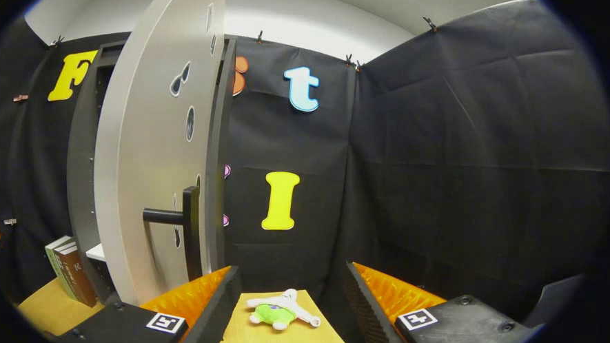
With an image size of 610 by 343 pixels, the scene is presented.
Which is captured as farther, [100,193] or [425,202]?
[425,202]

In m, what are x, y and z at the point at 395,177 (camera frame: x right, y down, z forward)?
(0.357, 0.026, 0.811)

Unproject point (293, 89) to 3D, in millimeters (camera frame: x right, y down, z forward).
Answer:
(-45, -418, 932)

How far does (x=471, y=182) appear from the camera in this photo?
0.53m

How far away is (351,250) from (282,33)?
1356mm

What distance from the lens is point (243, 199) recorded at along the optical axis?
856mm

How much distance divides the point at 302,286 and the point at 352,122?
3.197 feet

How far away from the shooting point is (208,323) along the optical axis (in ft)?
0.24

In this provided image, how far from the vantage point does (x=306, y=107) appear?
95.3cm

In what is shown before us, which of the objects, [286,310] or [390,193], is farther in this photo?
[390,193]

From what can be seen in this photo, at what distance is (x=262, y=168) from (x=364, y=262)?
654 millimetres

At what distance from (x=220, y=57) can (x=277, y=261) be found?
0.92m

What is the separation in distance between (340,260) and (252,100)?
36.25 inches

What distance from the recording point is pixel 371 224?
0.90m

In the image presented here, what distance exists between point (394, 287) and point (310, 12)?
1695 mm

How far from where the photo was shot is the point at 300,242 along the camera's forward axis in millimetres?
964

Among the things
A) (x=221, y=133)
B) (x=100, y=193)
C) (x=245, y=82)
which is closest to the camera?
(x=100, y=193)

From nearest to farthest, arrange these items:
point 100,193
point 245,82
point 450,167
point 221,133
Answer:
point 100,193 → point 221,133 → point 450,167 → point 245,82

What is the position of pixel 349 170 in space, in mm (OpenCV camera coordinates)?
(214, -5, 1034)

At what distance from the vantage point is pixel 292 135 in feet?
3.08

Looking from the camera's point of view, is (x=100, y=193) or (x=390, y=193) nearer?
(x=100, y=193)

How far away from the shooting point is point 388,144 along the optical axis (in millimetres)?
863

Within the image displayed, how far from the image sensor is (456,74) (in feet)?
1.86
